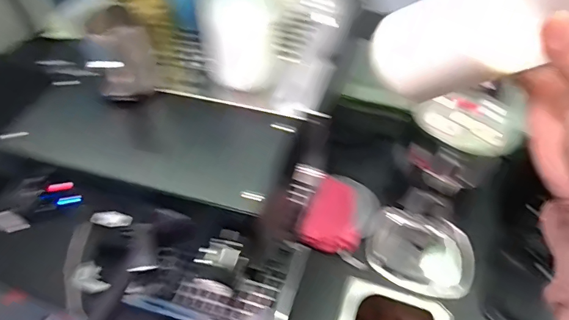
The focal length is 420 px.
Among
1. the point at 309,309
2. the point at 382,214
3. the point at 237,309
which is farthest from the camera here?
the point at 382,214

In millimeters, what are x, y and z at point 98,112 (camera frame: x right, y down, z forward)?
(-214, -55, 483)

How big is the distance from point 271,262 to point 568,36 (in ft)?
1.632

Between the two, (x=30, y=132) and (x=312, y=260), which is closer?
(x=30, y=132)

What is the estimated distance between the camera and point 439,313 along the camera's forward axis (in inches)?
26.56

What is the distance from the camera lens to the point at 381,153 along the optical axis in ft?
3.027

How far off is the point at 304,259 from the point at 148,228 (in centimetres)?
29.5

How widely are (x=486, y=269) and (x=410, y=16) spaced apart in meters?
0.587

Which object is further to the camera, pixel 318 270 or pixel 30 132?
pixel 318 270

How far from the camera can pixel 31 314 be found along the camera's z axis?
139.5 cm

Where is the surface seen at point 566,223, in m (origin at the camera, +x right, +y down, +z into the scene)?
(0.206, 0.046, 0.306)

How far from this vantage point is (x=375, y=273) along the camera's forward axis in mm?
736

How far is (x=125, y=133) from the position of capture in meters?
0.506

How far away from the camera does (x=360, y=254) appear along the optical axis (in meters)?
0.746

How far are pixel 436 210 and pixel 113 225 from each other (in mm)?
535

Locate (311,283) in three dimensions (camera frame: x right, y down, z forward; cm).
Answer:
(4.8, 21.7, 73.9)

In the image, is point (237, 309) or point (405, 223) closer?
point (237, 309)

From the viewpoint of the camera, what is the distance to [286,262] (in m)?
0.649

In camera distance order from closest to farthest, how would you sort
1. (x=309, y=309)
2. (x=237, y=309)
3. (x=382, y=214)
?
(x=237, y=309) → (x=309, y=309) → (x=382, y=214)

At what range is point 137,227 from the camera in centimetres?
41.9

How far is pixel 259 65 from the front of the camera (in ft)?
1.730

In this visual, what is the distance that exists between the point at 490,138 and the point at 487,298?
0.325m

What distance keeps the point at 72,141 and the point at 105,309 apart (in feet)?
0.660
